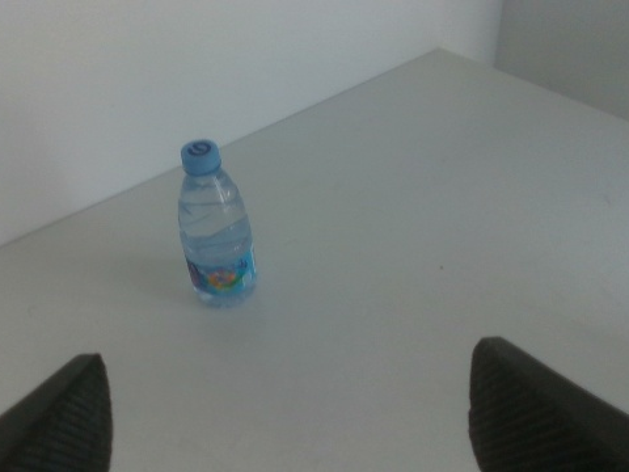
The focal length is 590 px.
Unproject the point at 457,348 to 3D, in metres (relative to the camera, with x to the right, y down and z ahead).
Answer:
(0.124, 0.097, 0.525)

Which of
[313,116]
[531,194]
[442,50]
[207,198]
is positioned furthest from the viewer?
[442,50]

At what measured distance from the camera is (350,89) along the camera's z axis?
90.6 cm

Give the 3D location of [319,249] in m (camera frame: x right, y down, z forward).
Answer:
(0.005, 0.015, 0.635)

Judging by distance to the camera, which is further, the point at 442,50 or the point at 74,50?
the point at 442,50

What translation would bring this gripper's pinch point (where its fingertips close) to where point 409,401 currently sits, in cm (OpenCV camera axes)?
(8.0, 10.3, 36.7)

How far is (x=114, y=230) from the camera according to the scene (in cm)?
68.3

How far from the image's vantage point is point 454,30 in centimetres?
99.4

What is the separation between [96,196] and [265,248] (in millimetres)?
233

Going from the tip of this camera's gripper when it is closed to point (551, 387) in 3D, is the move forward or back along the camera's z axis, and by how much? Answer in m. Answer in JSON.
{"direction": "back", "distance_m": 0.023}

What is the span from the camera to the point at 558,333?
0.532m

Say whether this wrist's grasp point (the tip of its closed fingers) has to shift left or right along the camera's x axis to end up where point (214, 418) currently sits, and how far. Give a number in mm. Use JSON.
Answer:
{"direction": "left", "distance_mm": 79}

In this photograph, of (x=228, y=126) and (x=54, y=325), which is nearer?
(x=54, y=325)

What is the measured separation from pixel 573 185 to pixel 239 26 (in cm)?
43.1

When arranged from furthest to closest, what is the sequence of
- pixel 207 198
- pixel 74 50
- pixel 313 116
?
pixel 313 116 → pixel 74 50 → pixel 207 198

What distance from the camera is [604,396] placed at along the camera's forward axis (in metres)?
0.483

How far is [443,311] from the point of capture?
55.9 centimetres

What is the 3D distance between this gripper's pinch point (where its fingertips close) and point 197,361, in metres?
0.430

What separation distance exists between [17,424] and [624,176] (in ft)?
2.404

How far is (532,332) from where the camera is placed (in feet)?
1.754

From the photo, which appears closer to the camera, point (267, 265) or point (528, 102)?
point (267, 265)

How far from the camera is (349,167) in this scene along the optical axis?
74.9 centimetres

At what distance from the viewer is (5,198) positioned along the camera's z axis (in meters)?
0.641

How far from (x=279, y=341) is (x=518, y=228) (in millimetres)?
284

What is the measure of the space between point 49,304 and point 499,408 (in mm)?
575

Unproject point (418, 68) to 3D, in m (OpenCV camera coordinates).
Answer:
(0.162, -0.262, 0.944)

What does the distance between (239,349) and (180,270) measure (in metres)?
0.131
